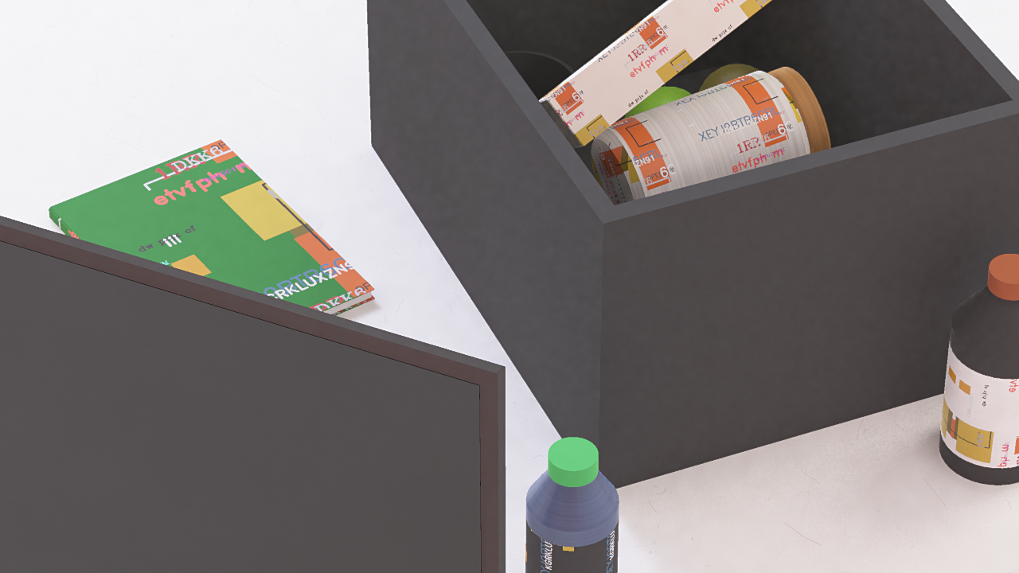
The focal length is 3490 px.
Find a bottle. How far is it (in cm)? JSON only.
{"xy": [571, 513], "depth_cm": 207.0}
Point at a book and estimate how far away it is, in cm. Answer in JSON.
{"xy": [216, 229], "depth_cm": 241.7}
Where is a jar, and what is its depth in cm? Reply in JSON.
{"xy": [710, 135], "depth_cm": 223.0}
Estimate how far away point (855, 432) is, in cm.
226.7
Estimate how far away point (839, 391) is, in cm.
225.5
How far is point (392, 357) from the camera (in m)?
1.578
